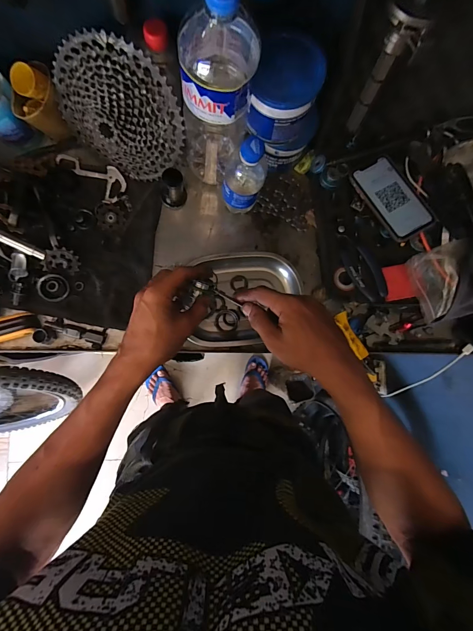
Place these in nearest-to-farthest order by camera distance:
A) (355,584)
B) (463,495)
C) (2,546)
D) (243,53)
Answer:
(355,584)
(2,546)
(243,53)
(463,495)

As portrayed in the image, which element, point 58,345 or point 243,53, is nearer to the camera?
point 243,53

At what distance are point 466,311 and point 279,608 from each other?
0.525 metres

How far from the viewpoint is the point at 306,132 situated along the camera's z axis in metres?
0.505

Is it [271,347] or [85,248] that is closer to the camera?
[271,347]

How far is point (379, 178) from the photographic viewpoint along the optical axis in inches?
21.34

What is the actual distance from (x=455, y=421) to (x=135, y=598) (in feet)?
2.780

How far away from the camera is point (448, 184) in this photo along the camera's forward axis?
530mm

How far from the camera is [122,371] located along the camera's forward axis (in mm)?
354

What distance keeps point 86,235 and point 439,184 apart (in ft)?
1.964

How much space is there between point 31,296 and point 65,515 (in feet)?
1.085

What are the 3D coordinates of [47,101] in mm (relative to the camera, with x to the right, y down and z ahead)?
(-275, -313, 468)

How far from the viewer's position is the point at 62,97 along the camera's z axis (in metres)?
0.473

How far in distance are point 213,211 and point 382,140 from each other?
313 millimetres

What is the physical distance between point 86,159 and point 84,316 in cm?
26.9

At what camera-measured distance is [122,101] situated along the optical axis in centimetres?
43.6

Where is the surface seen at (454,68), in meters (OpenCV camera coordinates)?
(0.311, -0.352, 0.458)

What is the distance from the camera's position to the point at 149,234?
1.831ft

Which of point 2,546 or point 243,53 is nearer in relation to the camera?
point 2,546

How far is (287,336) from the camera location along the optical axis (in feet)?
1.166

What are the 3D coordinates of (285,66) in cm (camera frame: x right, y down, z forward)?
(6.2, -31.3, 40.4)

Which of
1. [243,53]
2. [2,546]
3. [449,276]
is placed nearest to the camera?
[2,546]

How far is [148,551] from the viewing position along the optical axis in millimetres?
228
